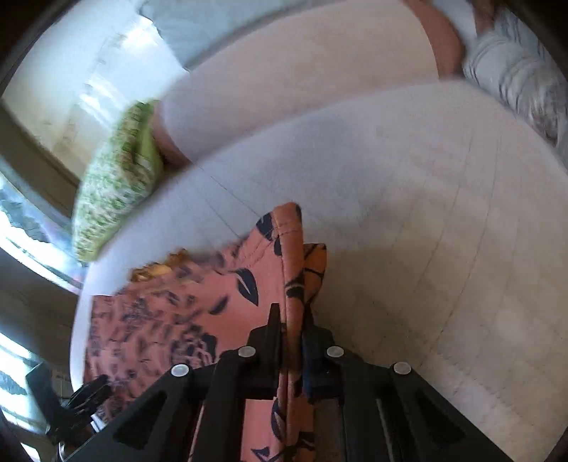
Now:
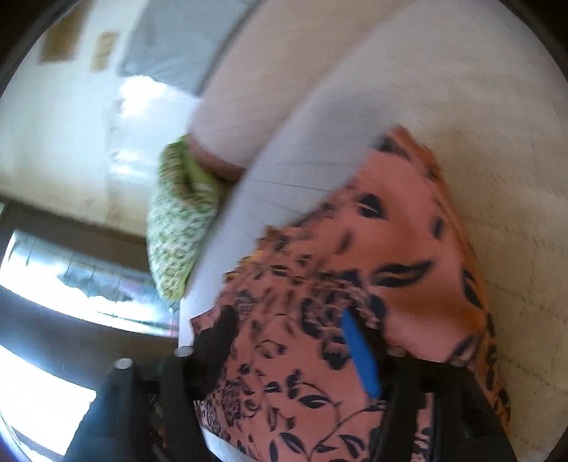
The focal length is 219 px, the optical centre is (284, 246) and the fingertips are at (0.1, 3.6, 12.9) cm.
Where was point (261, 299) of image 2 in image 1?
[153, 317]
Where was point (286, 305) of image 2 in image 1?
[164, 336]
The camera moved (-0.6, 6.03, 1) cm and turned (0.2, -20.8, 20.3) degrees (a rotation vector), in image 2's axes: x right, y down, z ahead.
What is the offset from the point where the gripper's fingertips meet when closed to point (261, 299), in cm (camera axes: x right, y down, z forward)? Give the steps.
Same point in image 1: (153, 317)
Lens distortion: too large to triangulate
Estimated depth ≈ 24.9 cm
Right of the camera ≈ -2.7 cm
Down from the camera ≈ 6.2 cm
From the fingertips = (right, down, depth) − fingertips = (-2.7, 6.2, 24.9) − (0.1, 3.6, 12.9) = (-2.8, 2.6, 12.0) cm
Between the fingers? no
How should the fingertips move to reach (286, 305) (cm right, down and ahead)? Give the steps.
Same point in image 1: (164, 336)
Lens distortion: too large to triangulate
Estimated depth ≈ 20.6 cm
Right of the camera ≈ 0.2 cm
Down from the camera ≈ 5.7 cm
From the fingertips = (right, down, depth) − fingertips = (0.2, 5.7, 20.6) − (0.1, 3.6, 12.9) = (0.1, 2.1, 7.7) cm
Between the fingers? no
